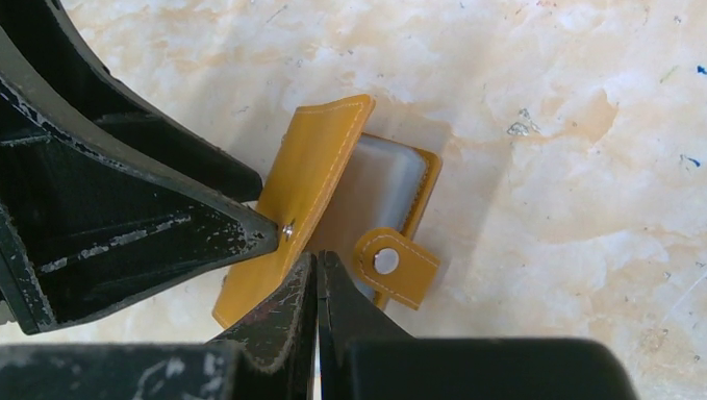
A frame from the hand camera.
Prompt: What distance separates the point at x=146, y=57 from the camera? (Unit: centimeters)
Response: about 27.8 centimeters

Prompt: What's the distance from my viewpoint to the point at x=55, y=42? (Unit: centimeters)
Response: about 15.9 centimeters

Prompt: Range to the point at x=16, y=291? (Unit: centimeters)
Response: about 12.9 centimeters

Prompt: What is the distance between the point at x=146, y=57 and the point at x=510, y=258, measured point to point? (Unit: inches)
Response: about 9.7 inches

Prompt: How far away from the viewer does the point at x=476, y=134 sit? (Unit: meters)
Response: about 0.190 meters

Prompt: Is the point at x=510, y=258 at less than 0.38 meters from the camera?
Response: yes

